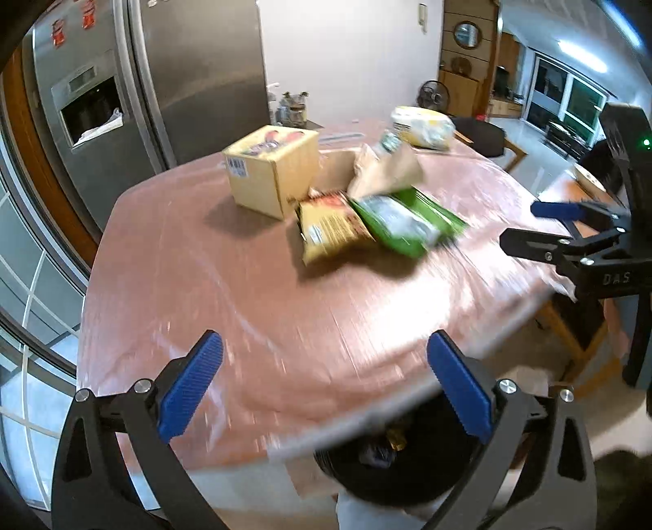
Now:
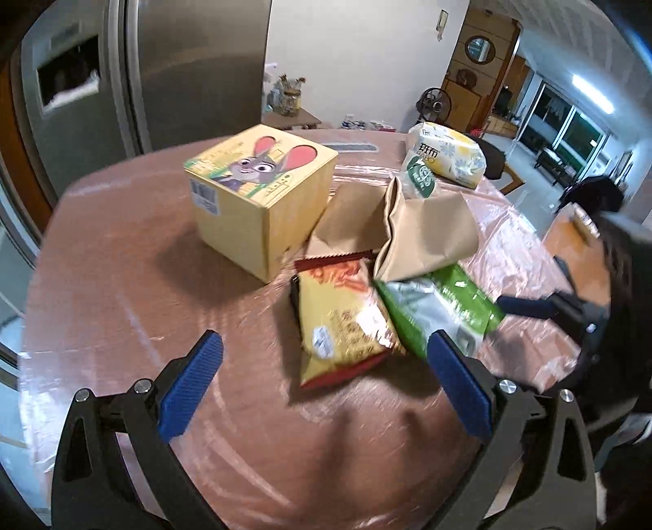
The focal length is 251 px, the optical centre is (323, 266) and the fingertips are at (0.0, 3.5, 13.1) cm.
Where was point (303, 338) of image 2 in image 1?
[303, 233]
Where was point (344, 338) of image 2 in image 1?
[330, 231]
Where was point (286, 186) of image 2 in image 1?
[285, 151]
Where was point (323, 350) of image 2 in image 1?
[315, 237]
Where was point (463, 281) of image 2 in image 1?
[422, 199]
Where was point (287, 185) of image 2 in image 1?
[286, 150]
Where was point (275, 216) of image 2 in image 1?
[281, 167]
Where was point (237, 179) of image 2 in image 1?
[256, 152]
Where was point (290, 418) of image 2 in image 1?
[298, 291]
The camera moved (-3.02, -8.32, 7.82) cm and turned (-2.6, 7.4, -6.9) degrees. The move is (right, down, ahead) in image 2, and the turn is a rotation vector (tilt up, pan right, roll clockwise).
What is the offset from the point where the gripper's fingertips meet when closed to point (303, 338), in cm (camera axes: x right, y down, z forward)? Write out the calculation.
In image 1: (303, 233)
Lens distortion: small
Without the rotation = (303, 233) rotated by (2.6, -7.4, 6.9) degrees = (275, 216)
Parallax in y = 216 - 338 = -122 px
Pixels from centre = 216 - 266 = -50 px
Depth = (focal length * move down - pixels from centre * move ahead) / parallax = (251 * (-8.32) - (-50) * 7.82) / (-122) = (-2088.32 - (-391)) / (-122) = -1697.32 / (-122) = 13.9 cm
Right of the camera = (x - centre x) * depth / focal length = (303 - 323) * 13.9 / 251 = -1.1 cm
Down from the camera = (y - centre y) * depth / focal length = (338 - 266) * 13.9 / 251 = 4.0 cm
Offset = (right, down, depth) - fingertips = (-1.1, 4.0, 13.9) - (0.0, 3.5, 13.1) = (-1.1, 0.5, 0.8) cm
If I closed now, would that point be between the fingertips? maybe
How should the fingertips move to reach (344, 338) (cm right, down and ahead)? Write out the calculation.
In image 1: (330, 231)
Lens distortion: small
Without the rotation = (330, 231) rotated by (2.6, -7.4, 6.9) degrees = (302, 218)
Parallax in y = 218 - 338 = -120 px
Pixels from centre = 218 - 266 = -48 px
Depth = (focal length * move down - pixels from centre * move ahead) / parallax = (251 * (-8.32) - (-48) * 7.82) / (-120) = (-2088.32 - (-375.36)) / (-120) = -1712.96 / (-120) = 14.3 cm
Right of the camera = (x - centre x) * depth / focal length = (344 - 323) * 14.3 / 251 = 1.2 cm
Down from the camera = (y - centre y) * depth / focal length = (338 - 266) * 14.3 / 251 = 4.1 cm
Offset = (right, down, depth) - fingertips = (1.2, 4.1, 14.3) - (0.0, 3.5, 13.1) = (1.2, 0.6, 1.2) cm
If I closed now, would that point be between the fingertips? maybe
